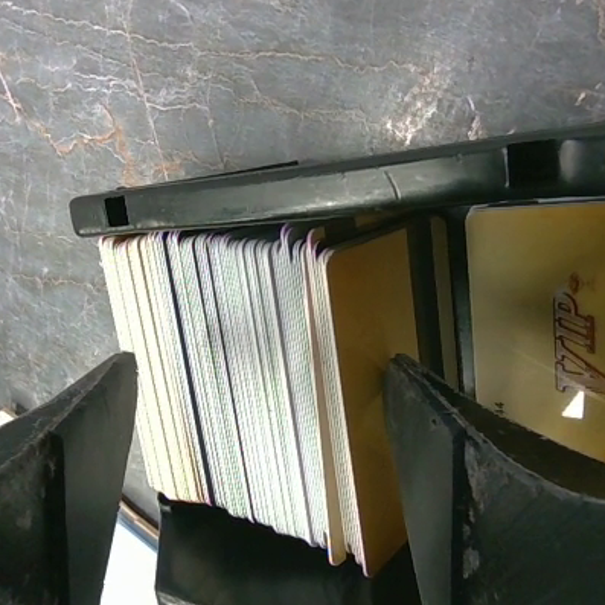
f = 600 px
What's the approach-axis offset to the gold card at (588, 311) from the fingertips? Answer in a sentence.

Projected onto the approach axis, the distance from the fingertips to the gold card at (588, 311) comes to 1.2 centimeters.

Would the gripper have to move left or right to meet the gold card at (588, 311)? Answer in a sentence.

Relative to the end effector, the gold card at (588, 311) falls on the right.

